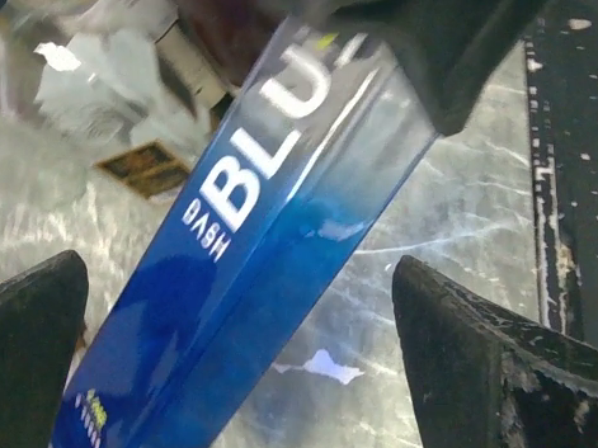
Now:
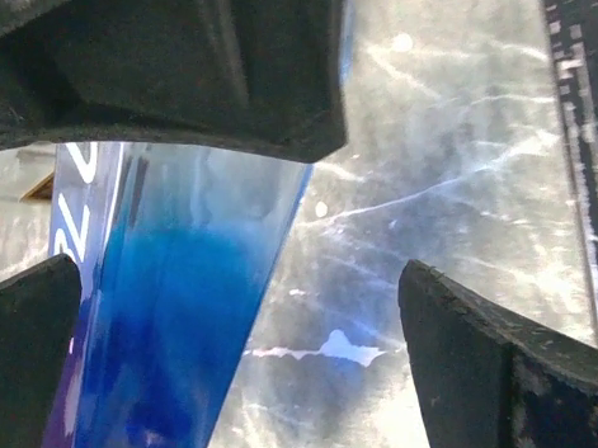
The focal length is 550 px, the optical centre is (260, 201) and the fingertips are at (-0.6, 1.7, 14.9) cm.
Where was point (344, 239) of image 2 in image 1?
[343, 273]
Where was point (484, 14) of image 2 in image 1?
[484, 122]
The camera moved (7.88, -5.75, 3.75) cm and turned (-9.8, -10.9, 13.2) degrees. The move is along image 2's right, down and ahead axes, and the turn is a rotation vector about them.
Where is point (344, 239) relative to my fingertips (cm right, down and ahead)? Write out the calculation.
Same point in image 1: (343, 273)
Lens distortion: small
Without the rotation = (343, 273) rotated by (9.8, 10.9, -13.2) degrees = (457, 146)
Parallax in x = 457 - 344 = 113 px
Pixels from centre = 457 - 260 = 197 px
Depth = (focal length * move right - pixels from centre * move ahead) / parallax = (550 * 7.88 - 197 * 3.75) / 113 = (4334 - 738.75) / 113 = 3595.25 / 113 = 31.8 cm
Right of the camera = (x - centre x) * depth / focal length = (344 - 260) * 31.8 / 550 = 4.9 cm
Down from the camera = (y - centre y) * depth / focal length = (239 - 201) * 31.8 / 550 = 2.2 cm
Offset = (right, down, depth) - fingertips = (4.9, 2.2, 31.8) - (-0.6, 1.7, 14.9) = (5.5, 0.5, 16.9) cm
Between the fingers? no
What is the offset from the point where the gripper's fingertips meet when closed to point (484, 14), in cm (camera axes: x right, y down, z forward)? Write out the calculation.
Same point in image 1: (484, 122)
Lens distortion: small
Without the rotation = (484, 122) rotated by (9.8, 10.9, -13.2) degrees = (592, -62)
Parallax in x = 592 - 484 = 108 px
Pixels from centre = 592 - 260 = 332 px
Depth = (focal length * move right - pixels from centre * move ahead) / parallax = (550 * 7.88 - 332 * 3.75) / 108 = (4334 - 1245) / 108 = 3089 / 108 = 28.6 cm
Right of the camera ~ 11.8 cm
Down from the camera ~ -9.8 cm
Offset = (right, down, depth) - fingertips = (11.8, -9.8, 28.6) - (-0.6, 1.7, 14.9) = (12.4, -11.5, 13.7) cm
Between the fingers? no
